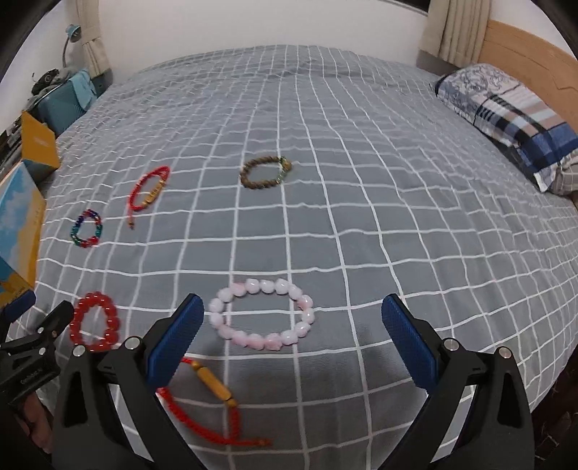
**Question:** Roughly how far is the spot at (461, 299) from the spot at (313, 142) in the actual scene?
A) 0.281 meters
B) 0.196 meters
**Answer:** A

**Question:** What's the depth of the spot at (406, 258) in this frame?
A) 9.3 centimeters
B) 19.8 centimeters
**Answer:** B

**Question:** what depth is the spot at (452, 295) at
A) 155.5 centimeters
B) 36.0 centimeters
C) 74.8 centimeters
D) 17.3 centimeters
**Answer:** D

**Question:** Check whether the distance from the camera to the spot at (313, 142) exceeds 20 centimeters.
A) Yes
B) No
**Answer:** A

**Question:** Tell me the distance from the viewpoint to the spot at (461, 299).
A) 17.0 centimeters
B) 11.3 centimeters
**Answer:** A

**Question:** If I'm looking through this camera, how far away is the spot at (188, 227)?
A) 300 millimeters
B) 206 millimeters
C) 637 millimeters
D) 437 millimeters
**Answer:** B

